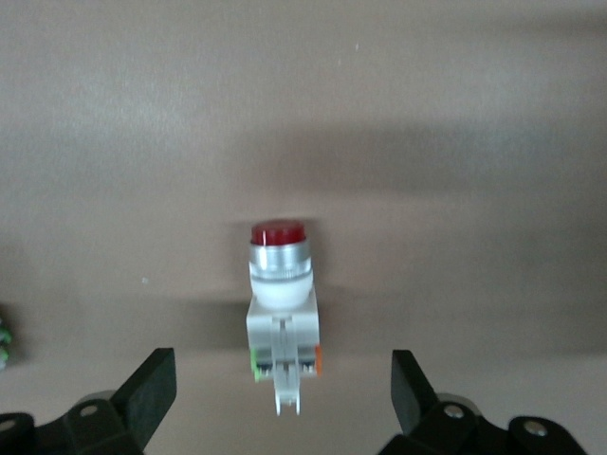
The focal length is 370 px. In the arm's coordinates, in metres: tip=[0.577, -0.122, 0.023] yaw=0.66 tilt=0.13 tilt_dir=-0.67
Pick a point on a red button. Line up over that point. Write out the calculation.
Red button: at (281, 312)
Where the gripper would land: (283, 370)
Gap right in the image ≈ 0.000 m
Gap up in the image ≈ 0.029 m
Image right, in the arm's axes = (cos(yaw), sin(yaw)) = (cos(0.66), sin(0.66)) = (0.790, 0.613)
Image up, in the arm's axes = (-sin(yaw), cos(yaw)) = (-0.613, 0.790)
Move = gap right * image right + gap up * image up = 0.000 * (0.790, 0.613) + 0.029 * (-0.613, 0.790) = (-0.018, 0.023) m
New position = tip + move = (0.577, -0.122) + (-0.018, 0.023) = (0.559, -0.099) m
Distance to move = sqrt((-0.018)^2 + 0.023^2) = 0.029 m
Already lined up (within 0.02 m)? 0.029 >= 0.02, so no
